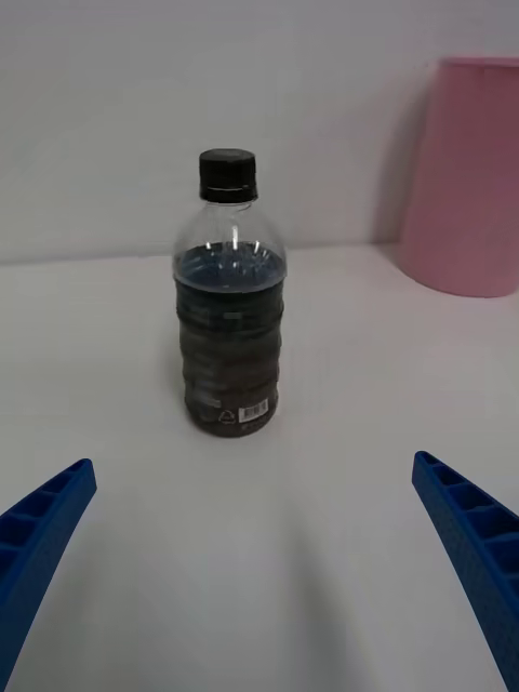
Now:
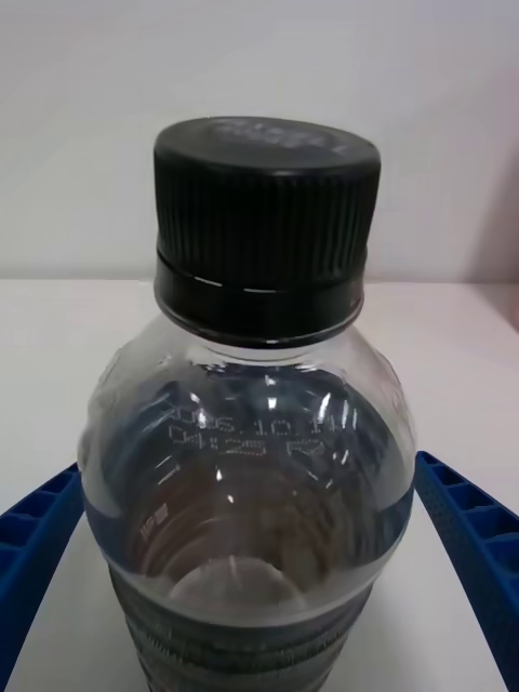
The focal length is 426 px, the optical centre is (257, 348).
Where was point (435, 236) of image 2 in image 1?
[342, 211]
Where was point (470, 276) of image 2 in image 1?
[372, 238]
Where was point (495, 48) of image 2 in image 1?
[359, 89]
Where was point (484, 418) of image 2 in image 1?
[372, 314]
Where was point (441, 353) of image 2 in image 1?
[349, 284]
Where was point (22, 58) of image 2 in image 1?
[59, 112]
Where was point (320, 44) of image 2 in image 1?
[250, 93]
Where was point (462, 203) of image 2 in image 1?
[357, 188]
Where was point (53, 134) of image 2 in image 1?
[78, 159]
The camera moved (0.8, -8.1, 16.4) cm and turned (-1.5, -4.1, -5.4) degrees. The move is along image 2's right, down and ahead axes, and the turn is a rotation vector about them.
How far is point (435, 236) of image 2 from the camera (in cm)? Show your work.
In image 1: (342, 211)
Lens distortion: small
Corrected for the turn = (342, 211) rotated by (1.5, 4.1, 5.4) degrees = (389, 206)
Disparity in x = 389 − 435 = -46 px
Pixels from centre = 389 − 257 = 132 px
Depth = (focal length × move right − pixels from centre × move ahead) / disparity = (426 × 0.8 − 132 × 16.4) / (-46) = (340.8 − 2164.8) / (-46) = -1824 / (-46) = 39.7 cm
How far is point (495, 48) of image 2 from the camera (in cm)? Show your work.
In image 1: (359, 89)
Lens distortion: small
Corrected for the turn = (359, 89) rotated by (1.5, 4.1, 5.4) degrees = (419, 80)
Disparity in x = 419 − 495 = -76 px
Pixels from centre = 419 − 257 = 162 px
Depth = (focal length × move right − pixels from centre × move ahead) / disparity = (426 × 0.8 − 162 × 16.4) / (-76) = (340.8 − 2656.8) / (-76) = -2316 / (-76) = 30.5 cm
